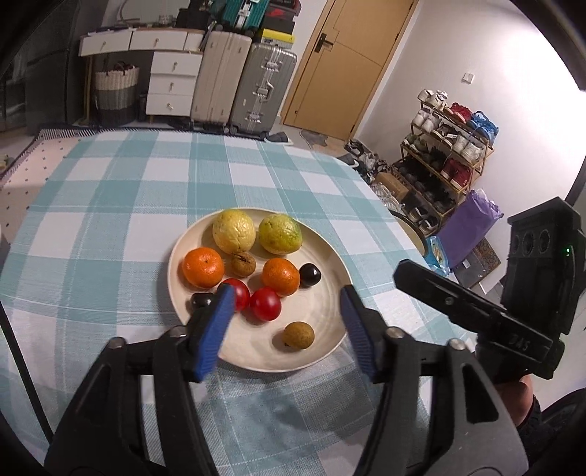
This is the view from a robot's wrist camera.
Q: Is the brown fruit at (243, 263)'s width under 4.6 centimeters?
A: Yes.
Q: is the yellow-green fruit at (234, 233) thinner than 8 centimeters across
A: Yes.
Q: Could you check which is nearer to the camera, the plate or the brown fruit at (243, 263)? Use a full sentence.
A: Of the plate and the brown fruit at (243, 263), the lower depth value goes to the plate.
